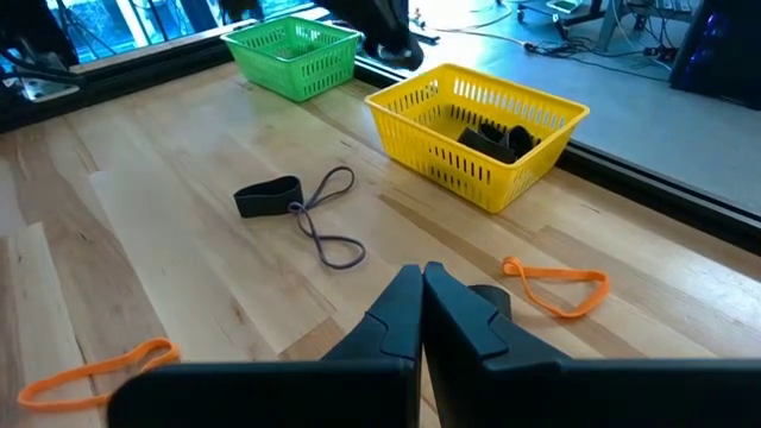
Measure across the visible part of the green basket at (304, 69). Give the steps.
True size ≈ 16.2 cm
Edge pixels: (225, 41), (352, 73)
Size in the image = √((352 - 225)² + (73 - 41)²) = 131 px
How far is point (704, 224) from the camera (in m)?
0.274
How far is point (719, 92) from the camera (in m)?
2.076
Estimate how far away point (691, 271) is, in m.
0.252
